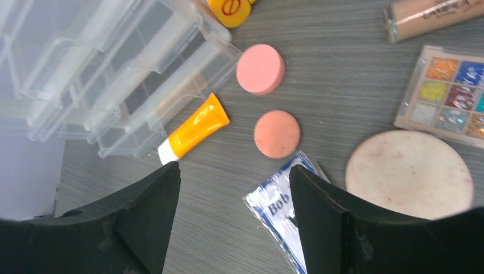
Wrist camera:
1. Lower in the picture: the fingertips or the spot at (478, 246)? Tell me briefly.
In the picture, the spot at (478, 246) appears lower than the fingertips.
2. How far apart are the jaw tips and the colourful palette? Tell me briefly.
Around 18.2 centimeters to the colourful palette.
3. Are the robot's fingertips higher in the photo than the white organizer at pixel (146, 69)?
No.
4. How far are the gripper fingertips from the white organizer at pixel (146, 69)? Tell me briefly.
The fingertips are 19.2 centimeters from the white organizer.
